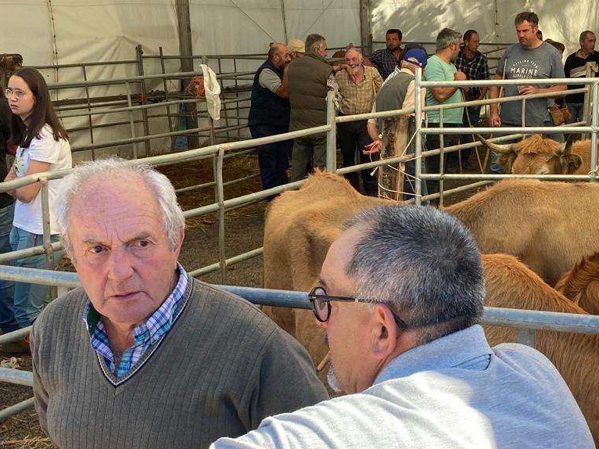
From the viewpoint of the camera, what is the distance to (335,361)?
4.72 ft

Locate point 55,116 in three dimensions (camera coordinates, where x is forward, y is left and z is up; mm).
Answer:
(5687, 1345, 587)

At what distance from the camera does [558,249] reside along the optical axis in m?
5.20

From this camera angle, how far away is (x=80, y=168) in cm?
208

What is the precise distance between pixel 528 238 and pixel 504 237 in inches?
5.0

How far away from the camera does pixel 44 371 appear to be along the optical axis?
6.71 feet

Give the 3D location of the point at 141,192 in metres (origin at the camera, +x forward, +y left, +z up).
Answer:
(2.02, 0.31, 0.06)

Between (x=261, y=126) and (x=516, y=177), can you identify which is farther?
(x=261, y=126)

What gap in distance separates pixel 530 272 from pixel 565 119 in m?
6.66

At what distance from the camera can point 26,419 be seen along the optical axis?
5.25 meters

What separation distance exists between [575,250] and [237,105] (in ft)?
34.4

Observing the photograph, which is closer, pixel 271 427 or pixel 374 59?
pixel 271 427

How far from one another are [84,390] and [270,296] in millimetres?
420

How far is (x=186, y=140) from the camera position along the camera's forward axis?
14.6 metres

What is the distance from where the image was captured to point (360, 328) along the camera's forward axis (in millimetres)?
1390

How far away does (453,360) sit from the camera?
1322 millimetres

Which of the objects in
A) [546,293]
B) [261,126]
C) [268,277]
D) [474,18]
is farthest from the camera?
[474,18]

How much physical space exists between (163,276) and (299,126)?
7.73m

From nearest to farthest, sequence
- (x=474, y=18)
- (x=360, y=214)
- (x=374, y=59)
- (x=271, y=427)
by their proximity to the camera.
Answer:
(x=271, y=427), (x=360, y=214), (x=374, y=59), (x=474, y=18)

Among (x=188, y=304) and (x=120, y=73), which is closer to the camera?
(x=188, y=304)

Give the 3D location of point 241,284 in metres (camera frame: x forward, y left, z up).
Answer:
(7.91, 0.46, -0.48)

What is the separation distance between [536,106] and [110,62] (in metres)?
6.20

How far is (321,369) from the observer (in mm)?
3817
